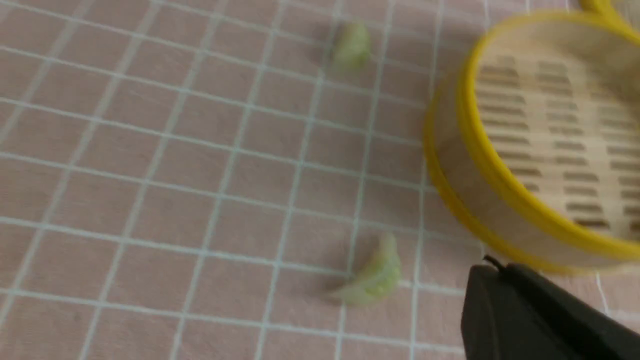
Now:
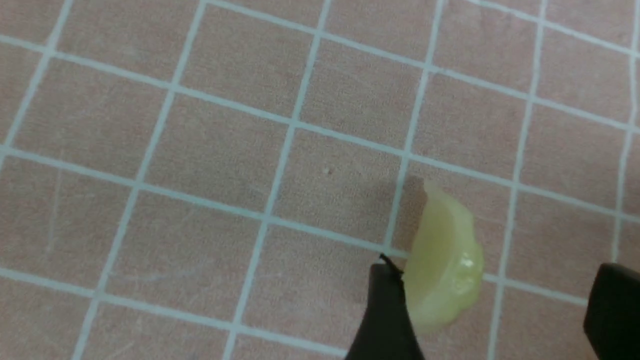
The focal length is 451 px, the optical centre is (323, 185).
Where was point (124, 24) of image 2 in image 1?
out of view
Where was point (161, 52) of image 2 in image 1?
out of view
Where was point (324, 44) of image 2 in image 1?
out of view
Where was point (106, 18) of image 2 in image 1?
out of view
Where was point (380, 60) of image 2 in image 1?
out of view
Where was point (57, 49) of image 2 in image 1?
out of view
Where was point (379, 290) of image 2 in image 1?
on the gripper
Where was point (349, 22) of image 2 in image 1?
out of view
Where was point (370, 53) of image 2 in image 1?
out of view
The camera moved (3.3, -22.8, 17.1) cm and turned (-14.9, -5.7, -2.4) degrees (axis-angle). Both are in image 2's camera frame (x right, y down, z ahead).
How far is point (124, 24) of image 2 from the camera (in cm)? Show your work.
Match in image 1: out of view, so can't triangulate
Estimated depth ≈ 18.1 cm
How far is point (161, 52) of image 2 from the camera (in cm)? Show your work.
Match in image 1: out of view, so can't triangulate
Estimated depth ≈ 18.1 cm
